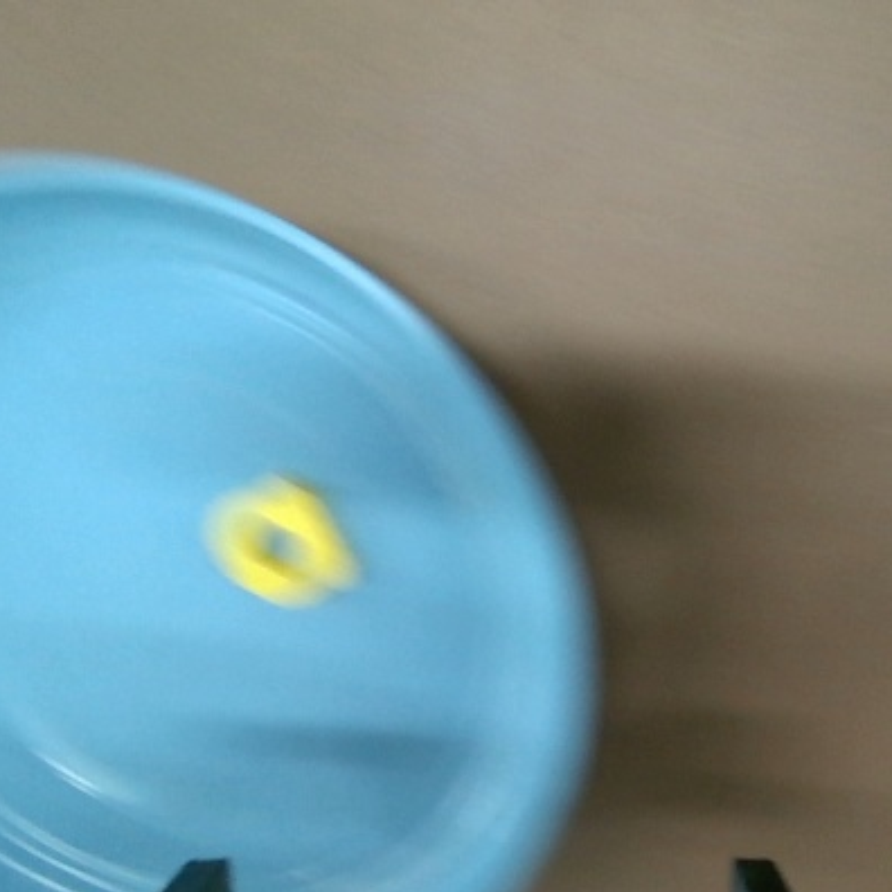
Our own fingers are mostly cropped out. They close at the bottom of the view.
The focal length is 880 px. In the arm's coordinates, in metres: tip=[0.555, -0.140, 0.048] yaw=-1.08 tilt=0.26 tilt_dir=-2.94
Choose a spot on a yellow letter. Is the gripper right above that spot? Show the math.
Yellow letter: pixel (282, 543)
Going straight down, the gripper lands at: (502, 781)
Error right in the image ≈ -0.048 m
Error up in the image ≈ 0.052 m
Image right, in the arm's axes = (cos(yaw), sin(yaw)) = (cos(-1.08), sin(-1.08)) = (0.471, -0.882)
Image up, in the arm's axes = (-sin(yaw), cos(yaw)) = (0.882, 0.471)
Move = error right · image right + error up · image up = -0.048 · (0.471, -0.882) + 0.052 · (0.882, 0.471) = (0.023, 0.067) m
New position = tip + move = (0.555, -0.140) + (0.023, 0.067) = (0.578, -0.073) m
Distance to move = √(0.023² + 0.067²) = 0.071 m
Lined up (within 0.02 m)? 0.071 ≥ 0.02, so no
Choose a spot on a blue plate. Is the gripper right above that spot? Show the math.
Blue plate: pixel (37, 336)
Going straight down, the gripper lands at: (502, 781)
Error right in the image ≈ -0.096 m
Error up in the image ≈ 0.098 m
Image right, in the arm's axes = (cos(yaw), sin(yaw)) = (cos(-1.08), sin(-1.08)) = (0.471, -0.882)
Image up, in the arm's axes = (-sin(yaw), cos(yaw)) = (0.882, 0.471)
Move = error right · image right + error up · image up = -0.096 · (0.471, -0.882) + 0.098 · (0.882, 0.471) = (0.041, 0.131) m
New position = tip + move = (0.555, -0.140) + (0.041, 0.131) = (0.596, -0.009) m
Distance to move = √(0.041² + 0.131²) = 0.137 m
Lined up (within 0.02 m)? 0.137 ≥ 0.02, so no
